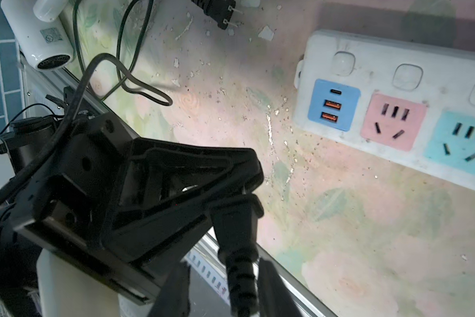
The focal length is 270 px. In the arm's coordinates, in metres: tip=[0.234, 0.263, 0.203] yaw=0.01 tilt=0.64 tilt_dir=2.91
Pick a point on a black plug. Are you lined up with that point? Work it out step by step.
Black plug: at (237, 223)
Going straight down, the gripper lands at: (246, 235)
Gap right in the image: about -0.006 m
Gap up in the image: about 0.001 m
Image right, in the arm's axes = (cos(yaw), sin(yaw)) = (cos(0.01), sin(0.01)) = (1.000, 0.010)
Image up, in the arm's axes = (-sin(yaw), cos(yaw)) = (-0.010, 1.000)
Move = gap right * image right + gap up * image up = -0.006 * (1.000, 0.010) + 0.001 * (-0.010, 1.000) = (-0.006, 0.001) m
Goal = tip + move = (0.234, 0.263) + (-0.006, 0.001) = (0.228, 0.264) m
Length of the move = sqrt((-0.006)^2 + 0.001^2) = 0.006 m
Lined up (within 0.02 m)? 0.006 < 0.02, so yes
